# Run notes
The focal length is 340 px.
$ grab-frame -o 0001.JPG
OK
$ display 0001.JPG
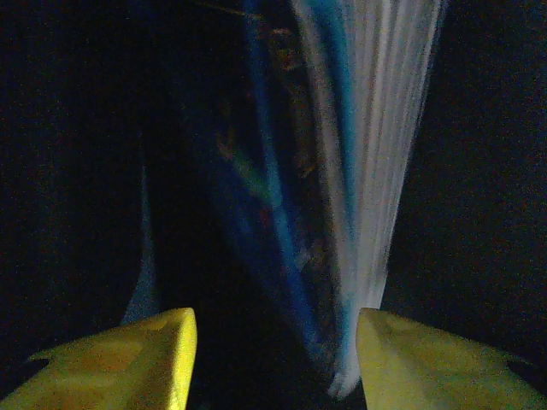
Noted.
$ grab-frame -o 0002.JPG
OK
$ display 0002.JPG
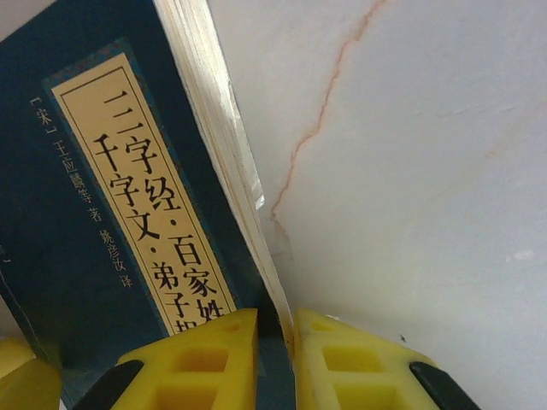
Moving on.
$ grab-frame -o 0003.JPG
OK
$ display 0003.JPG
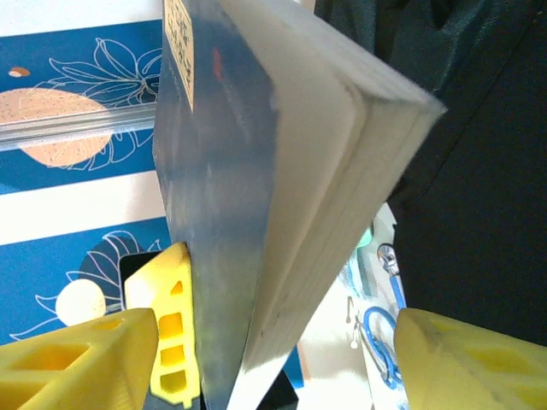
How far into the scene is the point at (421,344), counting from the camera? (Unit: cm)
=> 7.9 cm.
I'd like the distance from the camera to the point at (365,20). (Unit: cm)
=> 26.5 cm.
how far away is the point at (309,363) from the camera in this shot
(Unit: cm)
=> 71.4 cm.
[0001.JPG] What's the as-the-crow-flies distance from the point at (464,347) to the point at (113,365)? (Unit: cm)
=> 7.5 cm.
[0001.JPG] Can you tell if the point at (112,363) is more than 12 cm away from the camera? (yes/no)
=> No.
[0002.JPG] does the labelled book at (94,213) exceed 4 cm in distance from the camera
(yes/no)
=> Yes.
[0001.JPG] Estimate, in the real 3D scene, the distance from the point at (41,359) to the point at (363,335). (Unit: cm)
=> 7.2 cm.
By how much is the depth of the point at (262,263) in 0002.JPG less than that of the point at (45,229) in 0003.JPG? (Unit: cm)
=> 61.5 cm.
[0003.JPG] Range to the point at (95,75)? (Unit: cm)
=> 60.4 cm.
